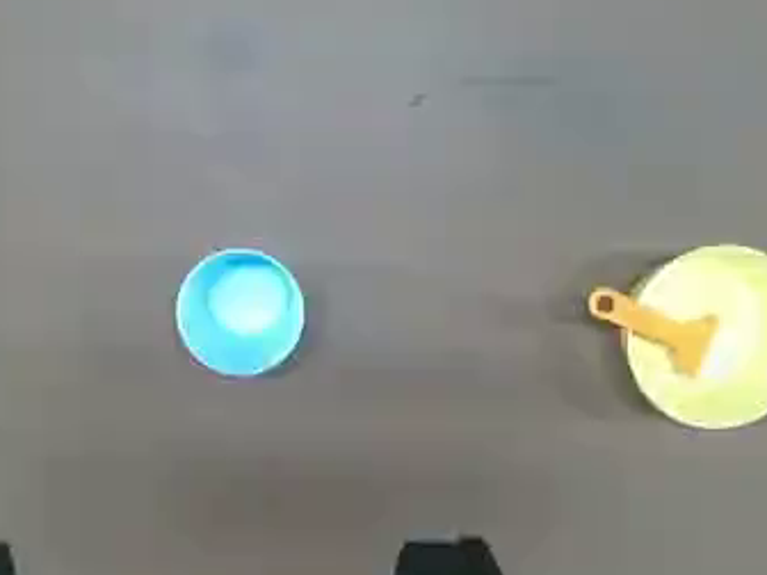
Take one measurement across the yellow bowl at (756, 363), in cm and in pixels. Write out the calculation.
Physical size ≈ 11.6 cm
Edge pixels: (680, 256), (761, 417)
Apparent size = √((761 - 680)² + (417 - 256)²) = 180 px
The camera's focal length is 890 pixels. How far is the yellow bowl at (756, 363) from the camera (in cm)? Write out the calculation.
Depth = focal length · physical size / apparent size = 890 · 11.6 / 180 = 57.4 cm
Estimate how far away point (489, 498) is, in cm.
62.2
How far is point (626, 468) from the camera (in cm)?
61.6
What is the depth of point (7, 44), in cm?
59.4
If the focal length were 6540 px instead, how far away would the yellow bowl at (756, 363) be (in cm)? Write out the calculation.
Depth = focal length · physical size / apparent size = 6540 · 11.6 / 180 = 421.5 cm
